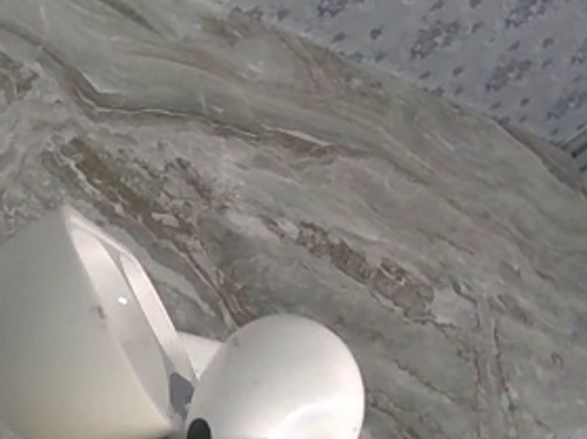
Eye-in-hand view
Input: Looking at this photo, what's the depth of the spot at pixel (583, 431) in cm? Tell me briefly.
Output: 60.8 cm.
Input: Range to the spot at pixel (390, 74) in cm? Tell me briefly.
Output: 72.0 cm or so.
Input: Is the spot at pixel (276, 76) located more distant from the camera compared to the spot at pixel (251, 261)? (yes/no)
Output: Yes
Input: Judging by depth only, is the spot at pixel (291, 253) nearer to the viewer than the spot at pixel (15, 175)? (yes/no)
Output: No
Input: Depth of the spot at pixel (112, 36) from the viewer in cm? Tell me briefly.
Output: Close to 49.0 cm.
Input: How far does the spot at pixel (291, 253) sit from the spot at pixel (112, 36) in cm? Answer in a sentence.
Output: It's about 16.5 cm.
Input: How far does the spot at pixel (15, 175) sit from the spot at pixel (583, 431) in cm? Tell me briefly.
Output: Looks like 44.7 cm.
